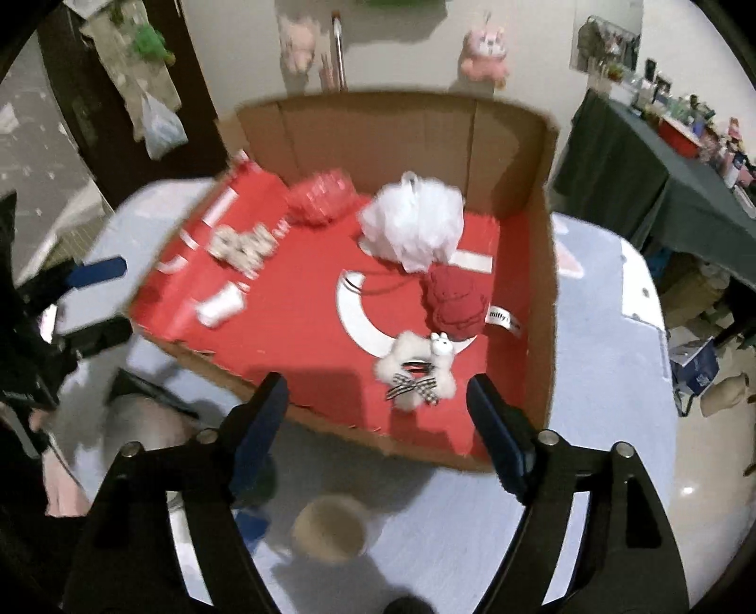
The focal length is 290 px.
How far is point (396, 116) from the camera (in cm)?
24.6
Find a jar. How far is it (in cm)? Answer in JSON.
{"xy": [331, 529], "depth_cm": 10.6}
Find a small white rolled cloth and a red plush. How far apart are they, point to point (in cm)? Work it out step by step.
Small white rolled cloth: at (220, 305), depth ≈ 25.0 cm
Red plush: at (456, 300), depth ≈ 21.7 cm
Difference in the image plane ≈ 20.9 cm
Depth difference = 25.0 - 21.7 = 3.3 cm
Total distance = sqrt(difference in the image plane^2 + depth difference^2) = sqrt(20.9^2 + 3.3^2) = 21.2 cm
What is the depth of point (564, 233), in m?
0.29
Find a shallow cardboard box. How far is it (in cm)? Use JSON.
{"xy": [544, 293], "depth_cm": 18.0}
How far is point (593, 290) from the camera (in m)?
0.24
